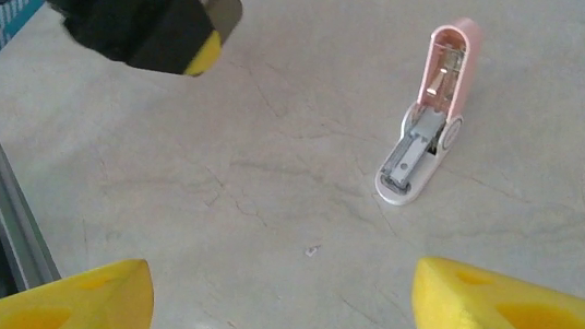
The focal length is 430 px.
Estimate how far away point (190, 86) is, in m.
0.387
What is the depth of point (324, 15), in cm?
35.7
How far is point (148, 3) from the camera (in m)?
0.234
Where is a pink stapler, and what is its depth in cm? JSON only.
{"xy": [432, 122], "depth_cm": 25.6}
